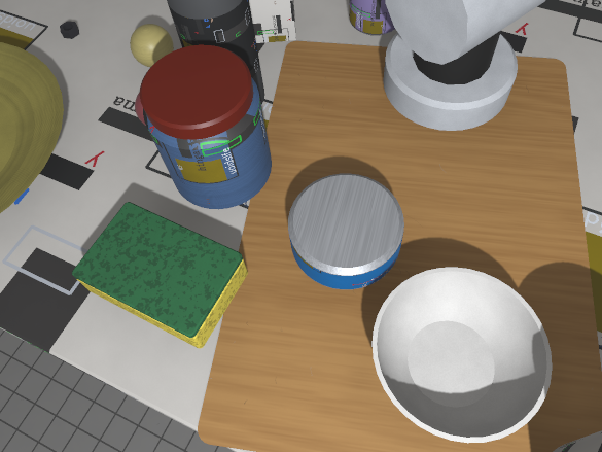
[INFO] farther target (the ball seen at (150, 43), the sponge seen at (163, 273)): the ball
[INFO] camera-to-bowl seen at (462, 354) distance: 37 cm
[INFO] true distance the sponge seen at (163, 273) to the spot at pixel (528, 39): 40 cm
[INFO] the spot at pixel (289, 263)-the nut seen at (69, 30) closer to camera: the spot at pixel (289, 263)
